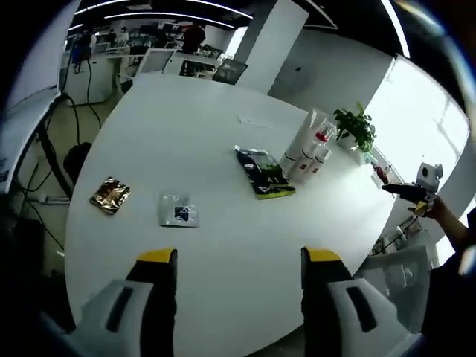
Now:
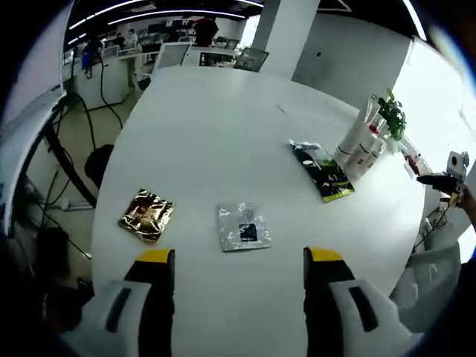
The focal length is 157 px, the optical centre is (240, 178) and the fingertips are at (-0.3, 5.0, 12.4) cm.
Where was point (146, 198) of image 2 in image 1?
[112, 183]
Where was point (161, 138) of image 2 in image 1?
[130, 139]
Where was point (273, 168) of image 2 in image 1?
[214, 168]
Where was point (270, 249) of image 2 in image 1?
[197, 229]
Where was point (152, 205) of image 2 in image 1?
[116, 188]
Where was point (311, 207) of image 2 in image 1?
[243, 202]
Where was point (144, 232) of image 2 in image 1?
[107, 206]
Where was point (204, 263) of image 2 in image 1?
[146, 233]
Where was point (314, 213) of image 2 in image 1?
[246, 208]
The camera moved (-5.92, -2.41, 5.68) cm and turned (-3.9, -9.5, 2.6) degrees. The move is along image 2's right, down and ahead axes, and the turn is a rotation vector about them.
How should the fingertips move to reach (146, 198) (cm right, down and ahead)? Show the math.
In image 1: (112, 183)
Lens distortion: large, but it has little effect on this depth
Corrected for the turn = (112, 183) rotated by (3.9, 9.5, -2.6) degrees = (151, 177)
Parallax in y = 177 - 198 = -21 px
Pixels from centre = 177 - 178 = -1 px
Depth = (focal length * move down - pixels from centre * move ahead) / parallax = (157 * (-2.41) - (-1) * 5.68) / (-21) = (-378.37 - (-5.68)) / (-21) = -372.69 / (-21) = 17.7 cm
Right of the camera ~ -12.3 cm
Down from the camera ~ 2.6 cm
Offset = (right, down, depth) - fingertips = (-12.3, 2.6, 17.7) - (-0.3, 5.0, 12.4) = (-12.0, -2.4, 5.3) cm
Would the fingertips close on that exact spot? no
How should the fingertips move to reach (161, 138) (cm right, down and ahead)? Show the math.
In image 1: (130, 139)
Lens distortion: too large to triangulate
Depth by eye ~ 26.6 cm
Right of the camera ~ -15.1 cm
Down from the camera ~ -7.6 cm
Offset = (right, down, depth) - fingertips = (-15.1, -7.6, 26.6) - (-0.3, 5.0, 12.4) = (-14.8, -12.6, 14.2) cm
Would the fingertips close on that exact spot? no
